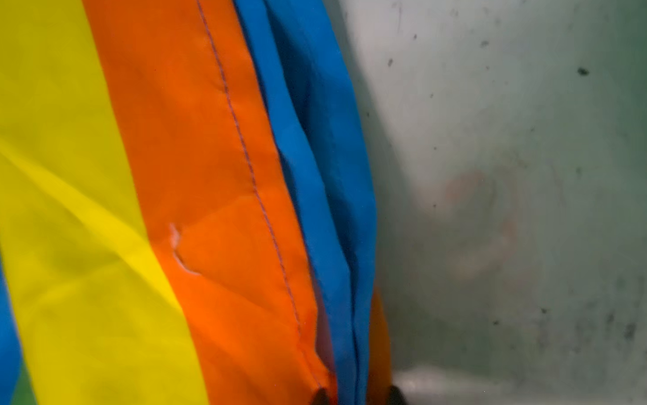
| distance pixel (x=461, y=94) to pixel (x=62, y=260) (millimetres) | 139 |
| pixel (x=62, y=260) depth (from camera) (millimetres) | 107 |
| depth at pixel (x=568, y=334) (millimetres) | 83 |
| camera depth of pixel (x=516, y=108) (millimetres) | 87 |
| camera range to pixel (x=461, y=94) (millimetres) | 93 |
